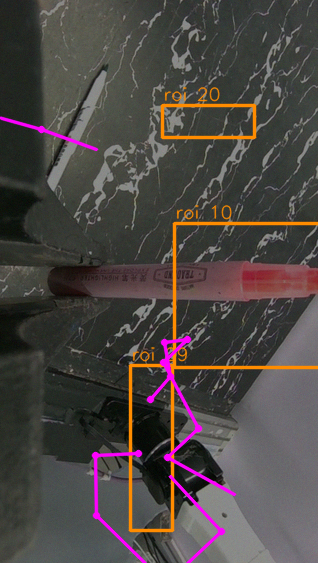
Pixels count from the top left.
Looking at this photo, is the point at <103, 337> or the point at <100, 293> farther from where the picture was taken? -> the point at <103, 337>
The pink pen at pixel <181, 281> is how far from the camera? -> 0.100 m
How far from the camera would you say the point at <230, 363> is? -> 0.630 m
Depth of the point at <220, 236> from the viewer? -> 0.473 m
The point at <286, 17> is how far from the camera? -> 0.386 m
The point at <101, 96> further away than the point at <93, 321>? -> no
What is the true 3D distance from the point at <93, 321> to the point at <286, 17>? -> 0.405 m
